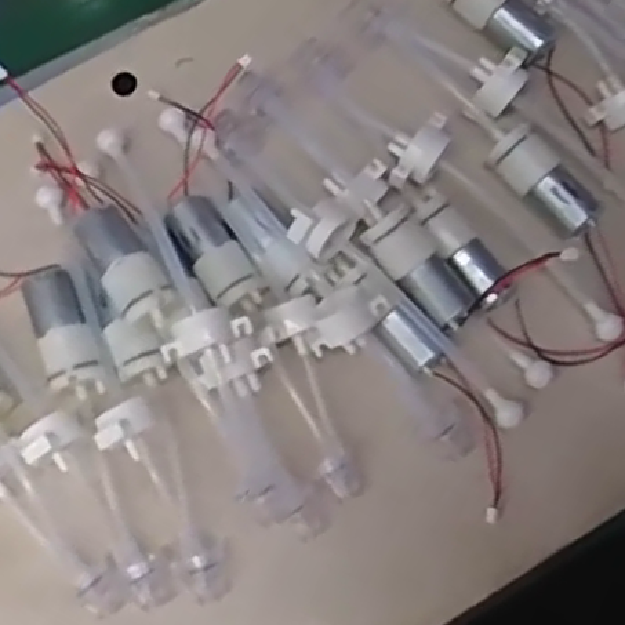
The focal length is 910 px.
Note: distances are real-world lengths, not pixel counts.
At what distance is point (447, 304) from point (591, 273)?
8.0cm

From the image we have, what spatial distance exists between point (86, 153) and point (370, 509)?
22.8 centimetres

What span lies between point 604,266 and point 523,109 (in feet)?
0.291

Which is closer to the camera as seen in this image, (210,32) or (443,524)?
(443,524)

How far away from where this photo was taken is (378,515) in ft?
1.409

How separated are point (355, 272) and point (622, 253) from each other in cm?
14.0

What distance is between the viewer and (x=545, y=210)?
45.5 cm

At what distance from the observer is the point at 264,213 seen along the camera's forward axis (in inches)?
17.22

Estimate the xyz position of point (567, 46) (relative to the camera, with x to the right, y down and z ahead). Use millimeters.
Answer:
(133, -139, 473)

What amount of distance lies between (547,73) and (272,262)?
7.12 inches

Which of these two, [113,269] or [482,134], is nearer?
[113,269]

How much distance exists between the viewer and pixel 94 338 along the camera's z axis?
433 mm

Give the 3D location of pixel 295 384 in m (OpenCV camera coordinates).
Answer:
(-0.008, 0.034, 0.433)

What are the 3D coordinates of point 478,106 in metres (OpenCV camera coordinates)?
(0.084, -0.104, 0.461)

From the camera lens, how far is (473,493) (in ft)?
1.412

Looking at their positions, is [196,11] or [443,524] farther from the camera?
[196,11]

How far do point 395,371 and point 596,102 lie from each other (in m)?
0.178

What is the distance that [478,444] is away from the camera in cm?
43.4

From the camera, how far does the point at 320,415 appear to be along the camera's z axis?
0.431 meters

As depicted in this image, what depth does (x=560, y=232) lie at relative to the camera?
0.455 m

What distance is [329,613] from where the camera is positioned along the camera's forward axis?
0.426 m
